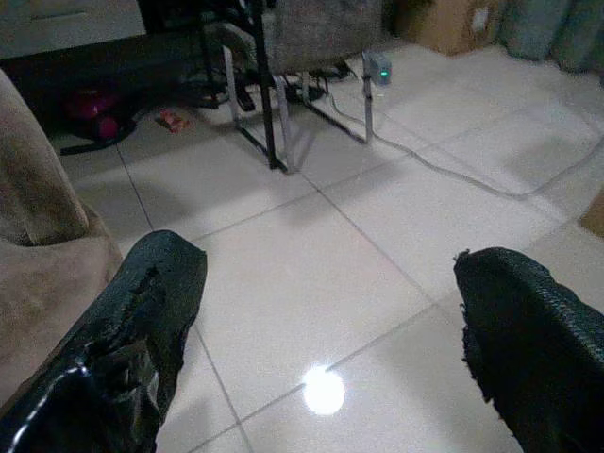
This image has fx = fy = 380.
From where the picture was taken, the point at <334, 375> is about 83.1 cm away.
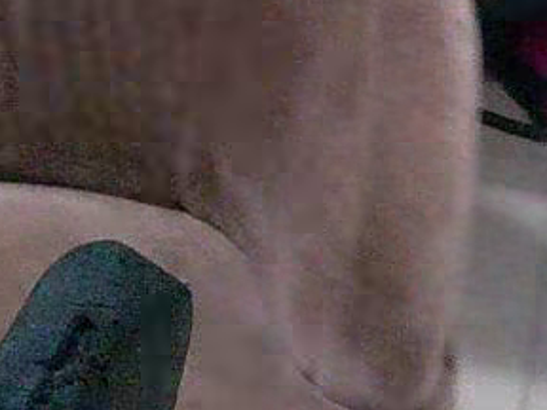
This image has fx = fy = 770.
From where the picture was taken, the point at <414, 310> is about 47.6 cm away.
